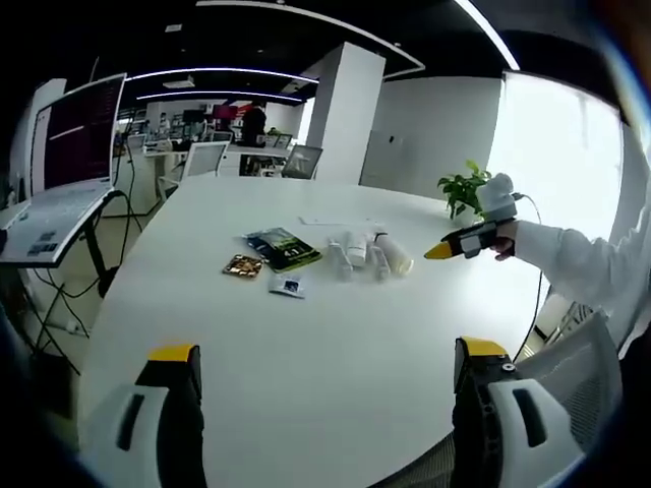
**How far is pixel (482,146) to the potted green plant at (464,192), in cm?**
186.9 cm

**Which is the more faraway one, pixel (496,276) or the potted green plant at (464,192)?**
The potted green plant at (464,192)

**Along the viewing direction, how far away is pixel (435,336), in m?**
0.299 m

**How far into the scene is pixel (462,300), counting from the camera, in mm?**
399 mm

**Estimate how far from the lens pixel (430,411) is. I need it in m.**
0.179 m

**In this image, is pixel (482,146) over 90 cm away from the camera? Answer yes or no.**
Yes

